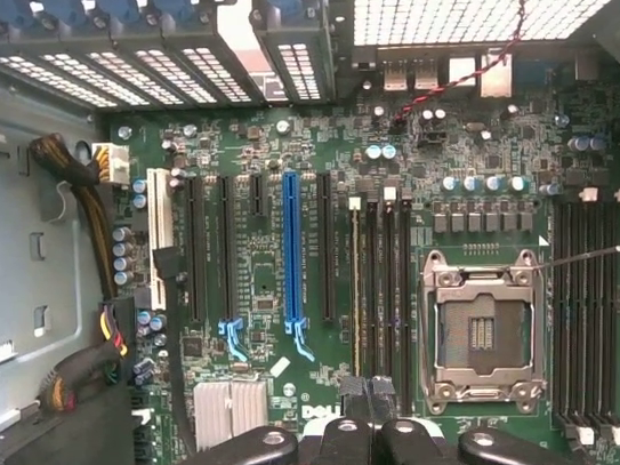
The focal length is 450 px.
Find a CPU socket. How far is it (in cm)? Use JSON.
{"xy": [481, 333], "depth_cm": 28.0}
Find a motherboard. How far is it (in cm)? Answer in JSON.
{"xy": [354, 240], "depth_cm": 25.4}
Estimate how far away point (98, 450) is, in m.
0.234
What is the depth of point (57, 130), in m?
0.247
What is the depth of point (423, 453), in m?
0.095
